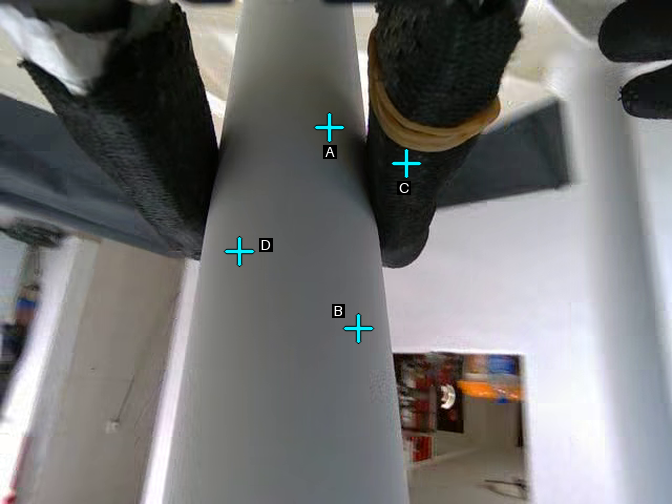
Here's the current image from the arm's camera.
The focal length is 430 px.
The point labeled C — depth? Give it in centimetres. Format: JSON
{"answer_cm": 6.4}

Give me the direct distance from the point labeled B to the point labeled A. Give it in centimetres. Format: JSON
{"answer_cm": 3.8}

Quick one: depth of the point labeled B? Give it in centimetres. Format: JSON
{"answer_cm": 6.3}

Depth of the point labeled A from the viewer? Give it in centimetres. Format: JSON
{"answer_cm": 7.9}

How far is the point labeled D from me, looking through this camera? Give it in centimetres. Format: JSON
{"answer_cm": 6.6}

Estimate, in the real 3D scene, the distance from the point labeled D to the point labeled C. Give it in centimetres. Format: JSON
{"answer_cm": 2.9}

